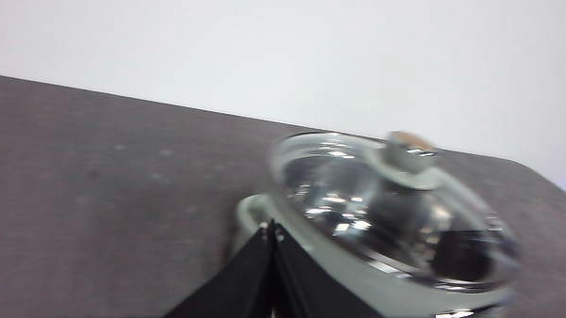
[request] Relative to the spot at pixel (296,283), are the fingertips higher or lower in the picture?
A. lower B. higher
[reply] B
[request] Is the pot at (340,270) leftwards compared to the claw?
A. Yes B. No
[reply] B
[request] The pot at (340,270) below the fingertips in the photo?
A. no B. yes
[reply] B
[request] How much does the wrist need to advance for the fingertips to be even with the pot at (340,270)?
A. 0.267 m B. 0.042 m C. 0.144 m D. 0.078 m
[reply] C
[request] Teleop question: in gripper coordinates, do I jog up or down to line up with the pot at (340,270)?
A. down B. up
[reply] A
